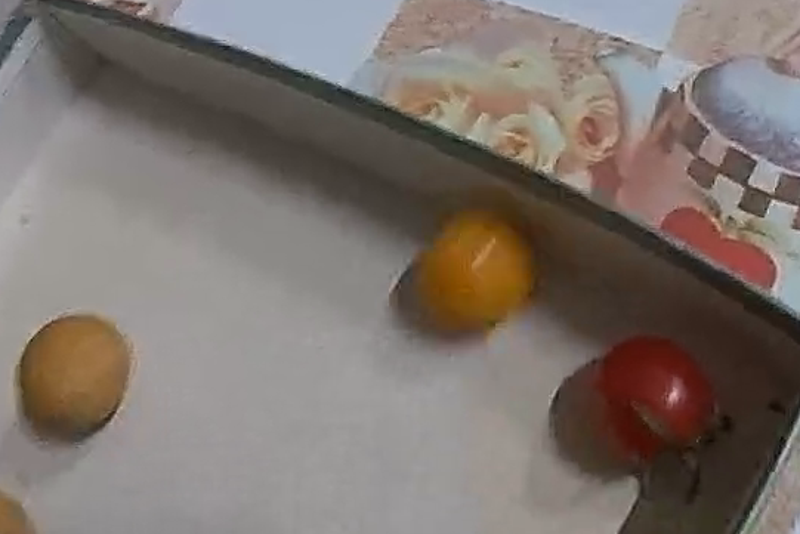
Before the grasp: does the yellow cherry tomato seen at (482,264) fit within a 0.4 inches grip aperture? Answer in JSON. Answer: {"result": false}
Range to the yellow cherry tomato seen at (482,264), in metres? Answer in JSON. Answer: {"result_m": 0.175}
